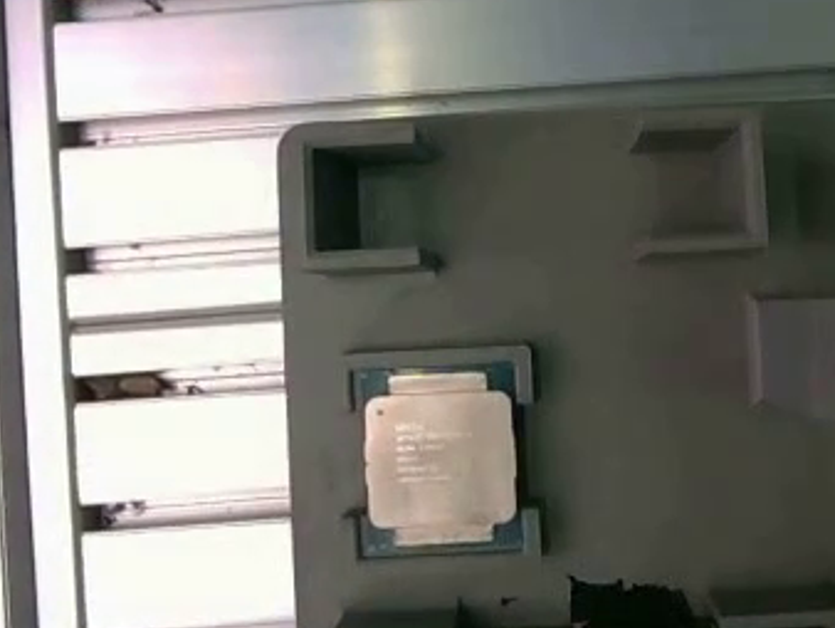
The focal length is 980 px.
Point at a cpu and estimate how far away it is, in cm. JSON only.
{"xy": [440, 461], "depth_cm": 28.2}
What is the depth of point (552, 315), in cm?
29.9
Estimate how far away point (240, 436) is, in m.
0.30
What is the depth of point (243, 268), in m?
0.30
